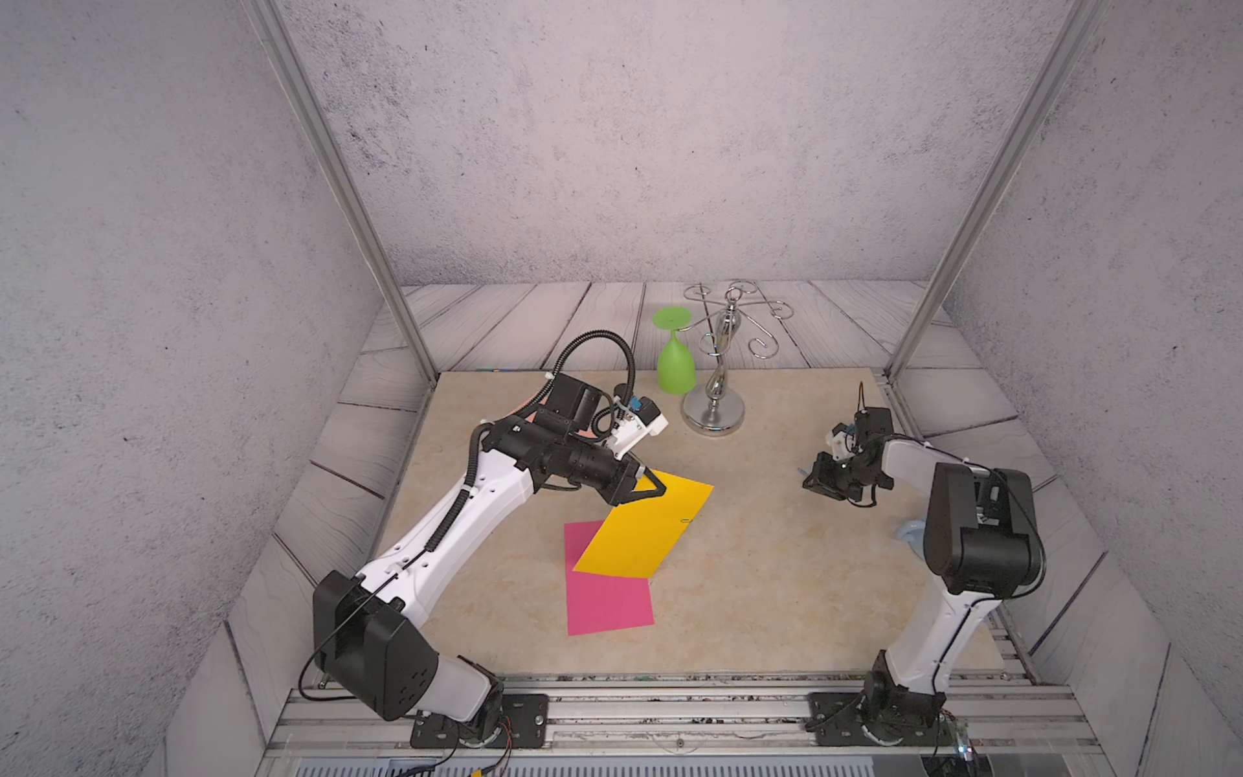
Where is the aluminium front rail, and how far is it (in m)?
(677, 722), 0.758 m
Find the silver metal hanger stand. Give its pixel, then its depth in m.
(740, 301), 0.925 m
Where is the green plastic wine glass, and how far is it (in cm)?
(676, 375), 101.6 cm
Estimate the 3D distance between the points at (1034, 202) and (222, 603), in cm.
137.2
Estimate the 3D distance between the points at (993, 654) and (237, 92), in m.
1.43
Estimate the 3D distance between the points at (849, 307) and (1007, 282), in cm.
30.4
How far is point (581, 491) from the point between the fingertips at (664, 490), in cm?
12.8
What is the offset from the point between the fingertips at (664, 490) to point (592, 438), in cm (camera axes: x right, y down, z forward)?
-10.1, -8.1, -5.9
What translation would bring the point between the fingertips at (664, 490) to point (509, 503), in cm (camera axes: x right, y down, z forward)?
-17.5, -2.0, -20.2
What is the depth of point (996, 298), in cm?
92.1
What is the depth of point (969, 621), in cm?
56.2
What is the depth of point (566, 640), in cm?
83.1
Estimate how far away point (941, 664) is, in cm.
60.2
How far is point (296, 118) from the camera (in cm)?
79.5
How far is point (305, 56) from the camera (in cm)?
76.1
